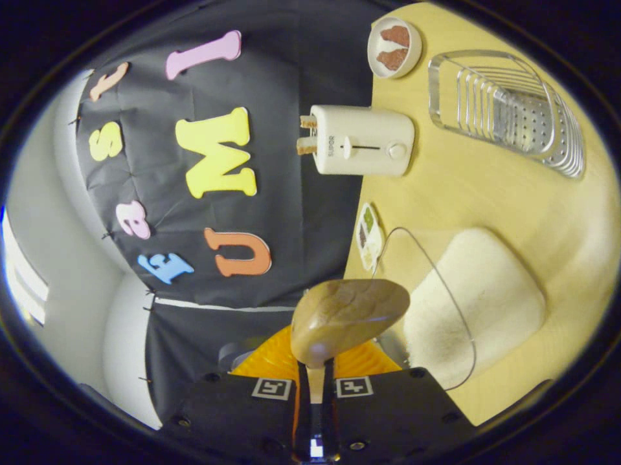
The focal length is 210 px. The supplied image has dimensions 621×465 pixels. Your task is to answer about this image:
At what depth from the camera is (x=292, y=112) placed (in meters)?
0.536

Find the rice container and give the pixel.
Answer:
(477, 304)

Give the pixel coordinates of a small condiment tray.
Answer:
[368,233]

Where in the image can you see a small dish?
[393,45]

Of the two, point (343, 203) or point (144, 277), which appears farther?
point (144, 277)

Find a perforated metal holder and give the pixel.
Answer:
[503,110]

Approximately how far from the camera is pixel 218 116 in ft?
1.744

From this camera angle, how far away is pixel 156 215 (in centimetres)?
77.5

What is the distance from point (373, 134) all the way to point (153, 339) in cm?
180.2

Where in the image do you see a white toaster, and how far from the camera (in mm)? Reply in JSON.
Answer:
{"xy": [360, 141], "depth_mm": 296}

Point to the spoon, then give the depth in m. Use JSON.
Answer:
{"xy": [348, 317], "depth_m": 0.068}

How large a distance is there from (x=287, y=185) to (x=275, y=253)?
348mm

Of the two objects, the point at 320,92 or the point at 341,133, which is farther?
the point at 320,92

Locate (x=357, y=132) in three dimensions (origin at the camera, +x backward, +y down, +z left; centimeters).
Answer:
(-28.9, -18.0, -7.4)

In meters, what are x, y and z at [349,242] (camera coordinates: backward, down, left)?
(-0.838, 0.048, -0.160)

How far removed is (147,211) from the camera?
2.500ft

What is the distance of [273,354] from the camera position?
92 mm

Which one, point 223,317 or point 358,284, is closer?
point 358,284

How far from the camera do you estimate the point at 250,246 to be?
88.6cm

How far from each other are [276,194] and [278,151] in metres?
0.182

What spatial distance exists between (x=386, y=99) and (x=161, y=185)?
0.882 m

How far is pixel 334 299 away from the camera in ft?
0.243

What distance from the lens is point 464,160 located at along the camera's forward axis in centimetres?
20.4
